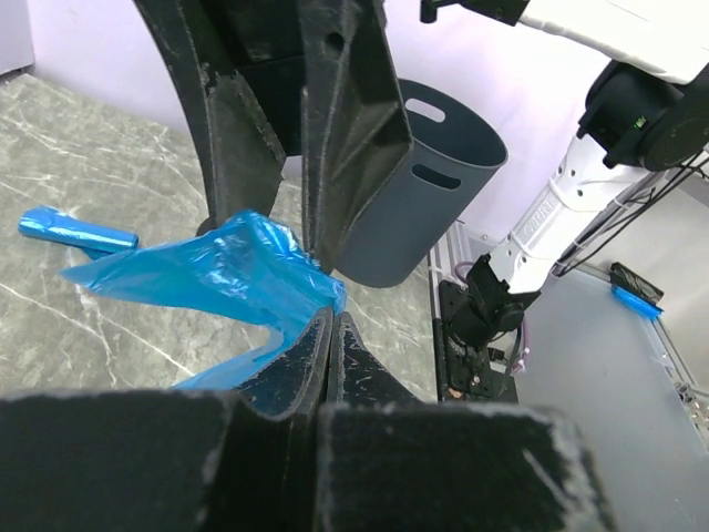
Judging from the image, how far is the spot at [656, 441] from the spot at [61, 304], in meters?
They're about 0.850 m apart.

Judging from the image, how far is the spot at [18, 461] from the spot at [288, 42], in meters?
They're about 0.175 m apart.

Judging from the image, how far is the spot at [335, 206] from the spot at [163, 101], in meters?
They're about 0.706 m apart.

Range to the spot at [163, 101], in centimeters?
Its depth is about 73.4 cm.

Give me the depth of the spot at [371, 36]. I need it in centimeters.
Its depth is about 15.6 cm.

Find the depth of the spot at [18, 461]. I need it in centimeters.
The camera is 3.1 cm from the spot at [18, 461].

